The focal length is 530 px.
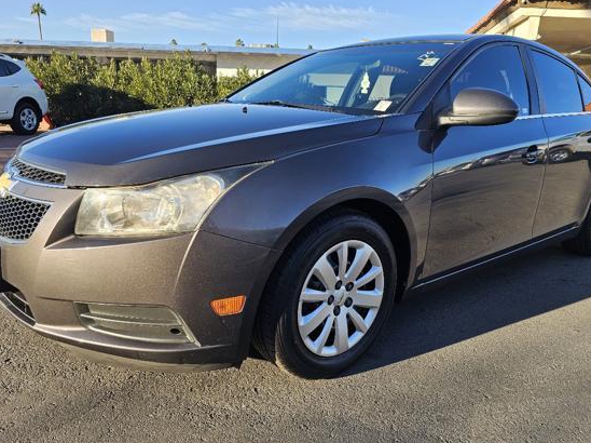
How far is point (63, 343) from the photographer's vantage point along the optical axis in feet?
7.02

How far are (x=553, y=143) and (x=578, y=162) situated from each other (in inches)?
17.7

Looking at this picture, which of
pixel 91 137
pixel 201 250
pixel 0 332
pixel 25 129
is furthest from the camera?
pixel 25 129

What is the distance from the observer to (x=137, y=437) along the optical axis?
2099 millimetres

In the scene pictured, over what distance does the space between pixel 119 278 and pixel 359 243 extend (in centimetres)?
107

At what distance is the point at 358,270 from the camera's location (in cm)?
248

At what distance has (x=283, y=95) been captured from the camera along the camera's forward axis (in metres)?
3.36

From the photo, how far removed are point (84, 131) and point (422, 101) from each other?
1709 mm

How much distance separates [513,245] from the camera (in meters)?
3.37

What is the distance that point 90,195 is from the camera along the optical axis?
6.72ft

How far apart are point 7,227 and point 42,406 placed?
30.4 inches

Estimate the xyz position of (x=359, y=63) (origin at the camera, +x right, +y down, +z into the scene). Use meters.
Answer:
(0.42, -1.03, 3.43)

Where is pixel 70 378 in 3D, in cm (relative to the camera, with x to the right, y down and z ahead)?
(-103, 72, 247)

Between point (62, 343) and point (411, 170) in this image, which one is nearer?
point (62, 343)

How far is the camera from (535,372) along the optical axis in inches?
106

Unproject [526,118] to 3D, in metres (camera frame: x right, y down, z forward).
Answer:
(1.48, -0.66, 3.37)

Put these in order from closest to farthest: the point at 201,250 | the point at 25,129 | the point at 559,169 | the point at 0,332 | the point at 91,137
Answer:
the point at 201,250
the point at 91,137
the point at 0,332
the point at 559,169
the point at 25,129

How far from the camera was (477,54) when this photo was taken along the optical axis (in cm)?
317

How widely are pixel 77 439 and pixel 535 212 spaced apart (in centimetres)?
290

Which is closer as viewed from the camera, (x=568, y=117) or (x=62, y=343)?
(x=62, y=343)

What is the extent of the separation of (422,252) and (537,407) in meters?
0.88

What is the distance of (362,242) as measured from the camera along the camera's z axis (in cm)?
247

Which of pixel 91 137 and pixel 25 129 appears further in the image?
pixel 25 129
